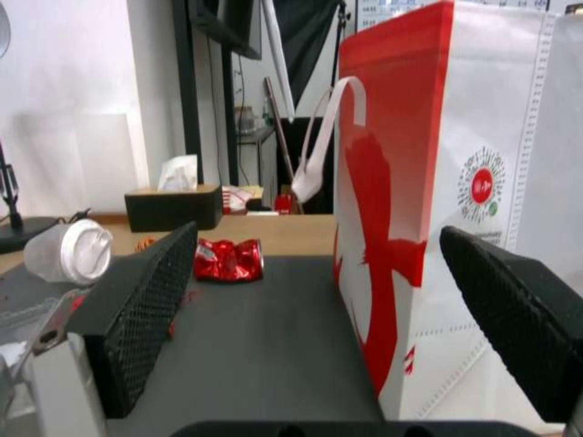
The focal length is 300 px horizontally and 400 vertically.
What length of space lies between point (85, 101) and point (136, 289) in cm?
93.7

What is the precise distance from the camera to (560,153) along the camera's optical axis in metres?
0.225

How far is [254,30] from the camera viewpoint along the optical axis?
1.358 m

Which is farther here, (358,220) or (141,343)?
(358,220)

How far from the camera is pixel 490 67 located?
0.205 meters

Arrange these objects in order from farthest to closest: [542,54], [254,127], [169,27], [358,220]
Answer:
[254,127], [169,27], [358,220], [542,54]

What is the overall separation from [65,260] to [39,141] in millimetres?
533

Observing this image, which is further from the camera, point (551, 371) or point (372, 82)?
point (372, 82)

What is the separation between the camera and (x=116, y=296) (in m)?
0.077

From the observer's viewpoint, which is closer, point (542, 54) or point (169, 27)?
point (542, 54)

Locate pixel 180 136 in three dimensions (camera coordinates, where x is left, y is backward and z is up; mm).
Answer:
(389, -1024, 216)

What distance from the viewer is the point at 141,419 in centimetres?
31.5

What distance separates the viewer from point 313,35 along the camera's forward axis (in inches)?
51.14

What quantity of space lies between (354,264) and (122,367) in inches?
11.91

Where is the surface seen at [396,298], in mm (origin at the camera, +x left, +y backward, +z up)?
(-93, -259, -53)

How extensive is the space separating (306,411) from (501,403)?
18.5 centimetres

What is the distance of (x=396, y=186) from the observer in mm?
249

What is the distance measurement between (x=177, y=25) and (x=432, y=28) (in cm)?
87.1

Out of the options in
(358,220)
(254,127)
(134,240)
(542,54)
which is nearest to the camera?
(542,54)

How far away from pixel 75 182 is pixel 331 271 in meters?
0.796

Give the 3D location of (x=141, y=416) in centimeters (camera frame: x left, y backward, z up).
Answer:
(16.3, -31.7, -16.0)

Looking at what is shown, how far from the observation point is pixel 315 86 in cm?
272.1

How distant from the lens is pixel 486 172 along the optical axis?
0.730 feet
